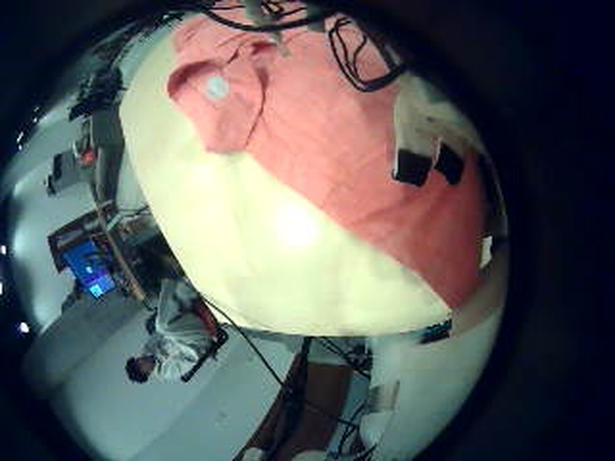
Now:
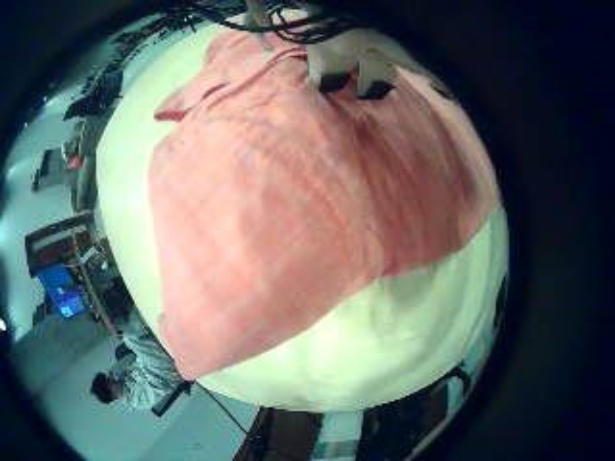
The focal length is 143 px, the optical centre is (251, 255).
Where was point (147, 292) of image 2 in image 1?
[171, 190]
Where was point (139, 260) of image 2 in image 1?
[166, 154]
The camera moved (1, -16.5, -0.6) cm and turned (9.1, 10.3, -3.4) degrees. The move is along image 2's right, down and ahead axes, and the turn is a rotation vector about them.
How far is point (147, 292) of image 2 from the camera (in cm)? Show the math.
In image 1: (171, 190)
Lens distortion: too large to triangulate
Depth by eye ≈ 22.5 cm
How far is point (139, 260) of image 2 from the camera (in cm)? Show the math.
In image 1: (166, 154)
Lens distortion: too large to triangulate
Depth by eye ≈ 19.9 cm
